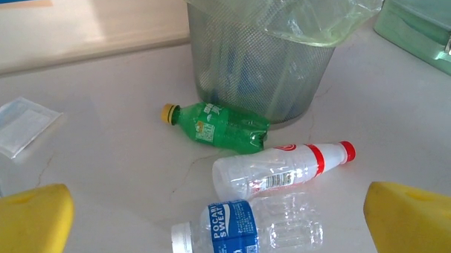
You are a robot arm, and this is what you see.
| lateral correction for the red cap (inches; use signs: + is right) | 7 |
| pre-approach fingertip alignment for the Pocari Sweat bottle at pixel column 237, row 231 (inches; positive means right and up) | (1, -7) |
| fingertips to the green bottle at pixel column 210, row 123 (inches) | 13 |
